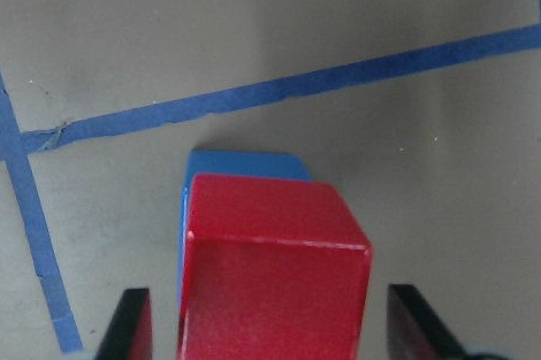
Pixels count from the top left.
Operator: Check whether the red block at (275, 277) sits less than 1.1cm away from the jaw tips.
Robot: No
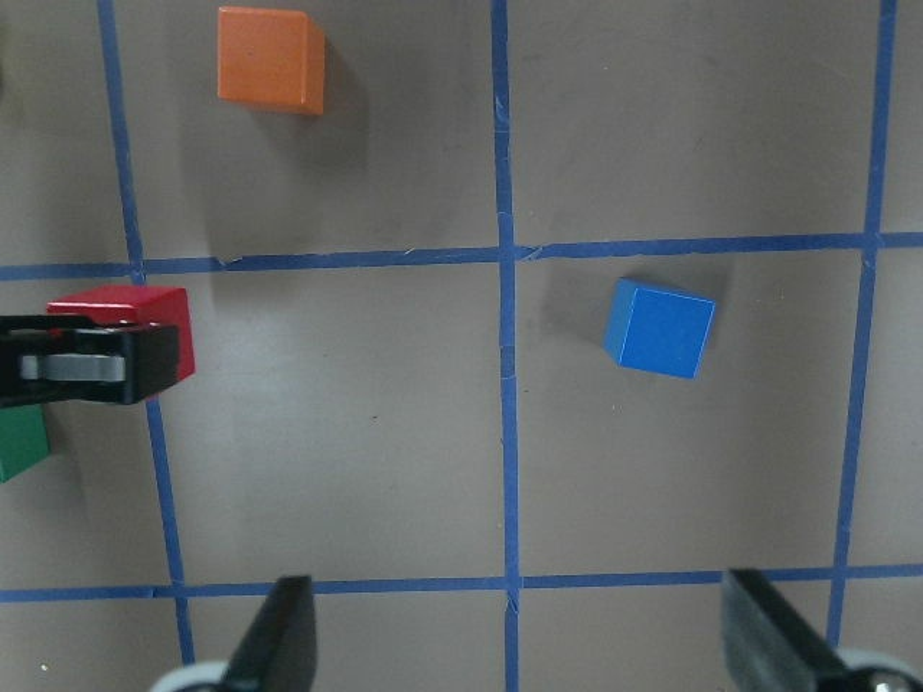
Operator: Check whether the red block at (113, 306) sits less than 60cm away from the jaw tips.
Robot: Yes
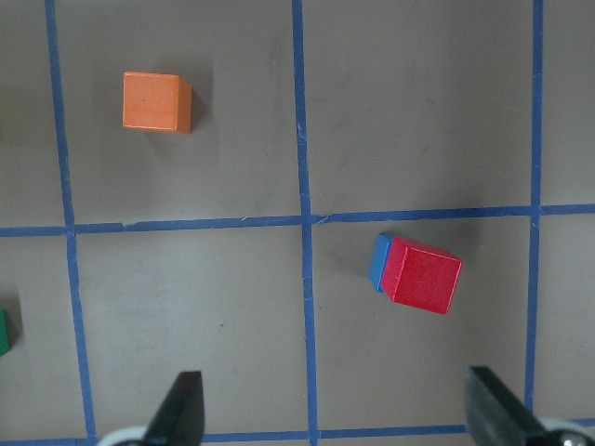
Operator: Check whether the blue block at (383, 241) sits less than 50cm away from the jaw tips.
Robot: Yes
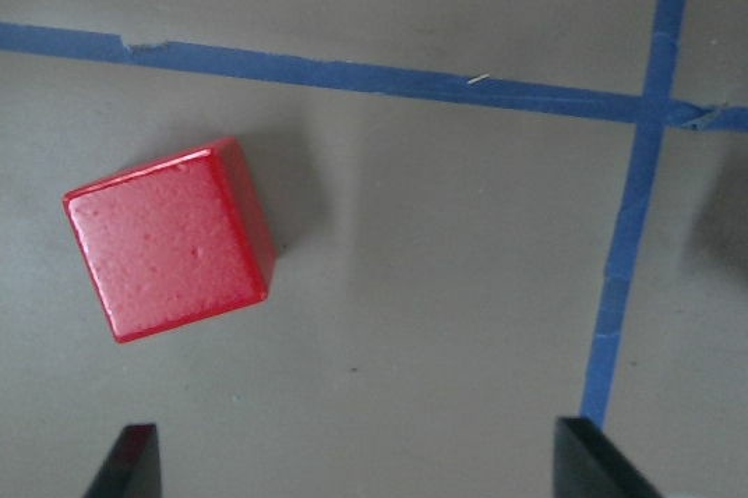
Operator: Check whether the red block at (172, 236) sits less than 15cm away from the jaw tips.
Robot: Yes
